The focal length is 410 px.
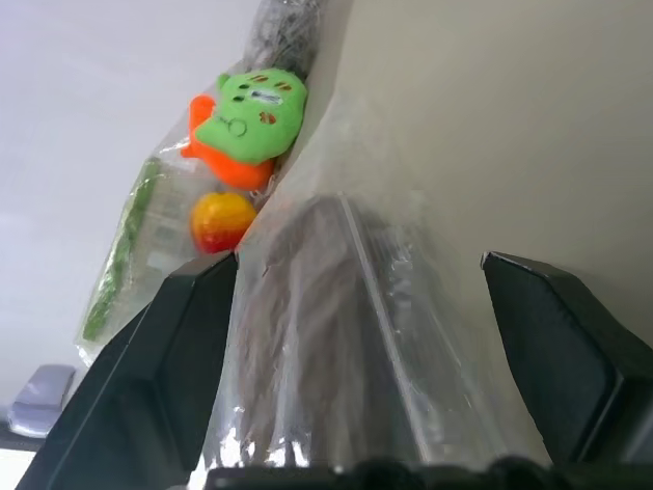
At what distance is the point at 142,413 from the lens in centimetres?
6.3

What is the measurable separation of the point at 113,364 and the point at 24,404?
396 mm

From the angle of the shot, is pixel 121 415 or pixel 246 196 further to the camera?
pixel 246 196

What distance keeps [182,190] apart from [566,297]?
0.405 m

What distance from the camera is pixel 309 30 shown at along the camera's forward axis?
0.380m

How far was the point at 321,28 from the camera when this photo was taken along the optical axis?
384mm

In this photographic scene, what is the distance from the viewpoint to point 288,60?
1.250ft

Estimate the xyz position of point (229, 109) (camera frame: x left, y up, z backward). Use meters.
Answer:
(0.082, 0.115, -0.348)

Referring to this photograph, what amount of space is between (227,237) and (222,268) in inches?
10.92

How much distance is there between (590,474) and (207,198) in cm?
35.9

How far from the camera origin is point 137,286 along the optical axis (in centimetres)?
37.7

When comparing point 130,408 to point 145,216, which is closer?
point 130,408

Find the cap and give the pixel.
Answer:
[307,339]

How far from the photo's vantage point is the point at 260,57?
0.408m

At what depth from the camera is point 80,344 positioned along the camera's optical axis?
36.0 centimetres

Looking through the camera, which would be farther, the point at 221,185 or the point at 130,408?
the point at 221,185

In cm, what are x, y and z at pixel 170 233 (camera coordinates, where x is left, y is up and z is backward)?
(15.4, 1.2, -40.6)

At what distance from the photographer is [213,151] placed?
1.230ft
